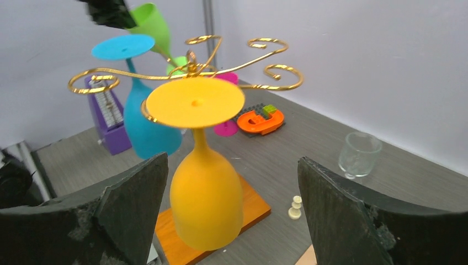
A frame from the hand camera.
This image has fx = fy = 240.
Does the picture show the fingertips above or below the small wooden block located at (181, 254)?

Above.

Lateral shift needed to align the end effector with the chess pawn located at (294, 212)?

Right: 4.8 in.

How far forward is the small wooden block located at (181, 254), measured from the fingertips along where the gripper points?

Approximately 0.7 in.

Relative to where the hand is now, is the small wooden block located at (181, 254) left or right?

Left.

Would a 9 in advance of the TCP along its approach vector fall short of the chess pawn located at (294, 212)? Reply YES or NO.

NO.

